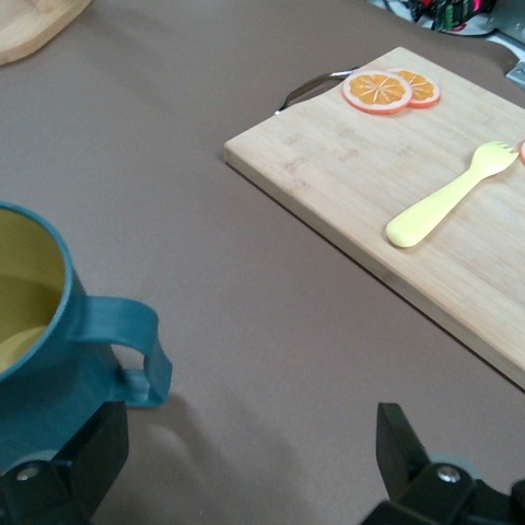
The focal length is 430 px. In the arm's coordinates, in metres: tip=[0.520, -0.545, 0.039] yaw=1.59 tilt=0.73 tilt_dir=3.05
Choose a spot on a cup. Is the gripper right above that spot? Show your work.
Cup: at (24, 365)
Spot straight below the gripper: (248, 457)
Error right in the image ≈ -0.070 m
Error up in the image ≈ 0.004 m
Image right, in the arm's axes = (cos(yaw), sin(yaw)) = (cos(1.59), sin(1.59)) = (-0.019, 1.000)
Image up, in the arm's axes = (-sin(yaw), cos(yaw)) = (-1.000, -0.019)
Move = error right × image right + error up × image up = -0.070 × (-0.019, 1.000) + 0.004 × (-1.000, -0.019) = (-0.003, -0.070) m
Goal = tip + move = (0.520, -0.545) + (-0.003, -0.070) = (0.517, -0.615) m
Distance to move = √((-0.003)² + (-0.070)²) = 0.070 m
Lined up (within 0.02 m)? 0.070 ≥ 0.02, so no
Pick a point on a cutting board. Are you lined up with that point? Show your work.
Cutting board: at (520, 273)
Spot straight below the gripper: (248, 457)
Error right in the image ≈ 0.167 m
Error up in the image ≈ 0.105 m
Image right, in the arm's axes = (cos(yaw), sin(yaw)) = (cos(1.59), sin(1.59)) = (-0.019, 1.000)
Image up, in the arm's axes = (-sin(yaw), cos(yaw)) = (-1.000, -0.019)
Move = error right × image right + error up × image up = 0.167 × (-0.019, 1.000) + 0.105 × (-1.000, -0.019) = (-0.108, 0.165) m
Goal = tip + move = (0.520, -0.545) + (-0.108, 0.165) = (0.412, -0.380) m
Distance to move = √((-0.108)² + 0.165²) = 0.197 m
Lined up (within 0.02 m)? 0.197 ≥ 0.02, so no
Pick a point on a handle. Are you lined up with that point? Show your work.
Handle: at (112, 319)
Spot straight below the gripper: (248, 457)
Error right in the image ≈ -0.052 m
Error up in the image ≈ 0.026 m
Image right, in the arm's axes = (cos(yaw), sin(yaw)) = (cos(1.59), sin(1.59)) = (-0.019, 1.000)
Image up, in the arm's axes = (-sin(yaw), cos(yaw)) = (-1.000, -0.019)
Move = error right × image right + error up × image up = -0.052 × (-0.019, 1.000) + 0.026 × (-1.000, -0.019) = (-0.025, -0.052) m
Goal = tip + move = (0.520, -0.545) + (-0.025, -0.052) = (0.495, -0.597) m
Distance to move = √((-0.025)² + (-0.052)²) = 0.058 m
Lined up (within 0.02 m)? 0.058 ≥ 0.02, so no
